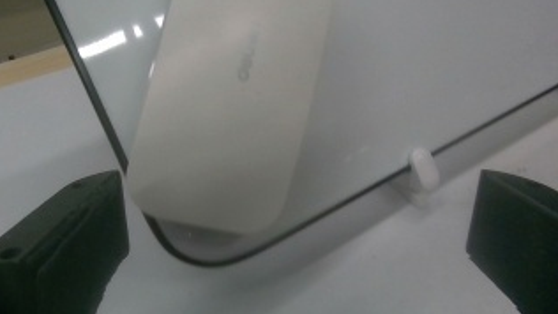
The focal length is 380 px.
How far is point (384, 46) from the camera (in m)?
0.19
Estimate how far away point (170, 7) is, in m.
0.15
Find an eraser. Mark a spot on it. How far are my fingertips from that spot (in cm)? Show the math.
Where the fingertips would meet: at (290, 187), depth ≈ 11.4 cm
Eraser: at (237, 83), depth ≈ 15.7 cm
Ahead = object depth - fingertip depth = 15.7 - 11.4 = 4.3 cm
Right of the fingertips ≈ -1.8 cm
Down from the fingertips ≈ -4.0 cm
Total distance = √(ahead² + right² + down²) = √(4.3² + (-1.8)² + (-4.0)²) = 6.1 cm
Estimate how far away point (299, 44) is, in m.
0.16
